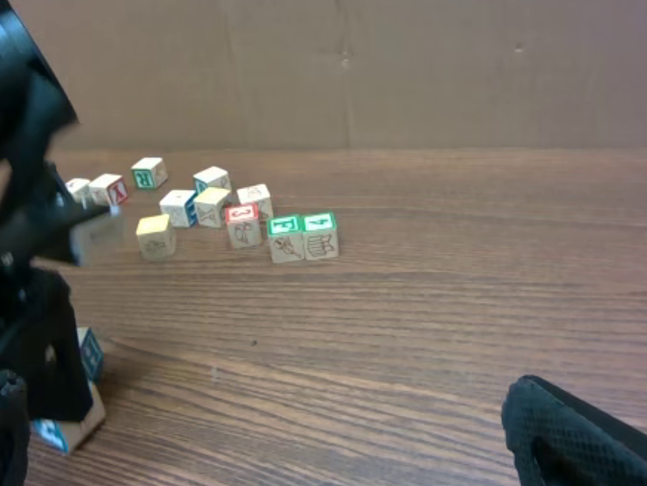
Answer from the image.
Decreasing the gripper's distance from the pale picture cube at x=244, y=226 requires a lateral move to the left.
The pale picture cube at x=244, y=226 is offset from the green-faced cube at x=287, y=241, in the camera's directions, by 4.0 centimeters left, 1.3 centimeters up and 3.0 centimeters forward.
